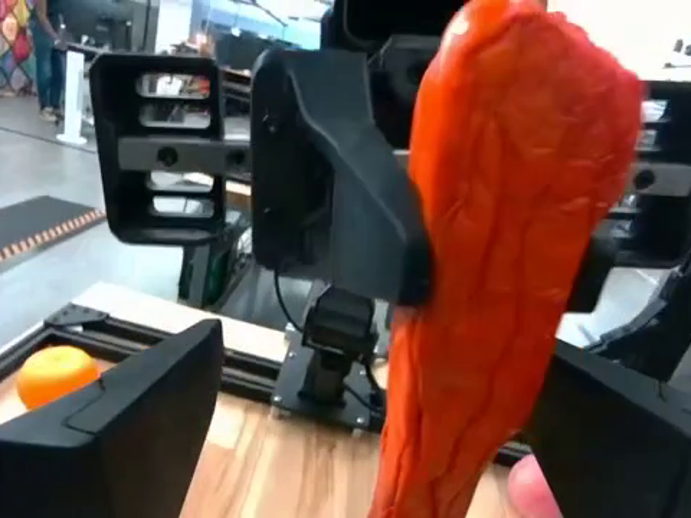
Input: Which is the more faraway one, pixel (20, 193) or pixel (343, 307)?
Output: pixel (20, 193)
Input: How far is pixel (343, 307) away from pixel (10, 151) (metres)? Leave out the unit.
Output: 4.46
Input: is pixel (5, 209) closer than 6.1 metres to the camera
Output: yes
Input: How far is pixel (20, 193) to pixel (298, 370) (metres)? Leave out the unit.
Output: 3.34
Input: Which lies at the greater depth: pixel (74, 344) or pixel (89, 150)?
Output: pixel (89, 150)
Input: I need to know which is nearer the camera, pixel (10, 151) or pixel (298, 370).
Output: pixel (298, 370)
Input: Say how far pixel (74, 344) is from pixel (89, 150). [metres] Leave out the unit.
Output: 4.51
